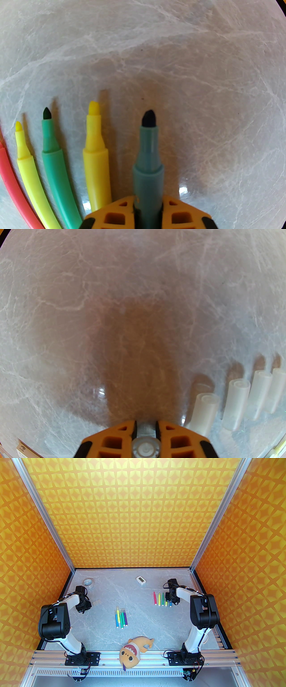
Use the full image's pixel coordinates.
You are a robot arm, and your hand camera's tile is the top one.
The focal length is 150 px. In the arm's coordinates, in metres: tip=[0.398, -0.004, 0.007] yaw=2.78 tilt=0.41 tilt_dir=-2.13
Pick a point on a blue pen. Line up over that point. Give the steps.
Blue pen: at (148, 156)
Spot straight below the gripper: (147, 197)
Error right in the image ≈ 0.000 m
Error up in the image ≈ 0.035 m
Image right, in the arm's axes = (cos(yaw), sin(yaw)) = (cos(2.78), sin(2.78)) = (-0.935, 0.354)
Image up, in the arm's axes = (-sin(yaw), cos(yaw)) = (-0.354, -0.935)
Move = error right × image right + error up × image up = 0.000 × (-0.935, 0.354) + 0.035 × (-0.354, -0.935) = (-0.012, -0.033) m
New position = tip + move = (0.398, -0.004) + (-0.012, -0.033) = (0.386, -0.037) m
Length of the move = √((-0.012)² + (-0.033)²) = 0.035 m
Lined up already (within 0.02 m)? 0.035 ≥ 0.02, so no
